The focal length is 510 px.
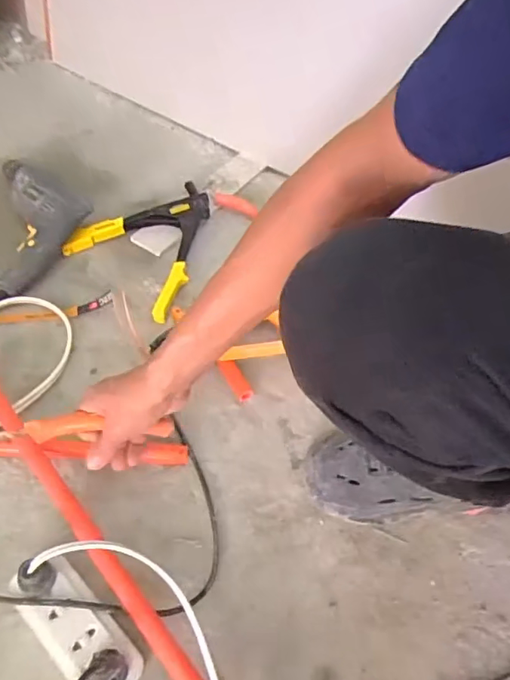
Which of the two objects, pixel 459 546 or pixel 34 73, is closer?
pixel 459 546

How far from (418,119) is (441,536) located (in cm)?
49.5

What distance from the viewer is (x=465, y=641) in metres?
0.530

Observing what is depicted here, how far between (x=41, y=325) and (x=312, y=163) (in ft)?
1.698

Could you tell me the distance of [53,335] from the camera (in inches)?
28.84

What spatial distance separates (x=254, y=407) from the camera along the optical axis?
68.2 centimetres

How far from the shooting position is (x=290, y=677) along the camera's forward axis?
50.4 centimetres

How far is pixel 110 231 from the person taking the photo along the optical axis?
0.840m

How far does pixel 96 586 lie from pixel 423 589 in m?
0.352

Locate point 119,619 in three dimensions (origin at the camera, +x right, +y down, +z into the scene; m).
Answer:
(-0.134, 0.276, 0.501)

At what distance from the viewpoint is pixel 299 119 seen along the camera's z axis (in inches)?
52.66

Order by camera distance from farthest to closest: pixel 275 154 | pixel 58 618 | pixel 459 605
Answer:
pixel 275 154
pixel 459 605
pixel 58 618

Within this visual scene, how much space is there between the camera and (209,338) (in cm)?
45.4

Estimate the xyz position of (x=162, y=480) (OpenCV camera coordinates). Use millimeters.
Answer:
(-111, 169, 611)

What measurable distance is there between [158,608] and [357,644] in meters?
0.209

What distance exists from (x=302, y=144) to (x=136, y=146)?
58.3 centimetres

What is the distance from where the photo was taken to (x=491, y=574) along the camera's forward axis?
0.580 metres

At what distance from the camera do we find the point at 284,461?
2.109ft

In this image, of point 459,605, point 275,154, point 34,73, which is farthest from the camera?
point 275,154

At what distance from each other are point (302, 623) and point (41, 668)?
0.263 m

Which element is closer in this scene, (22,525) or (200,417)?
(22,525)

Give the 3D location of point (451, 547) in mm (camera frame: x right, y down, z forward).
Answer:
(231, 244, 597)
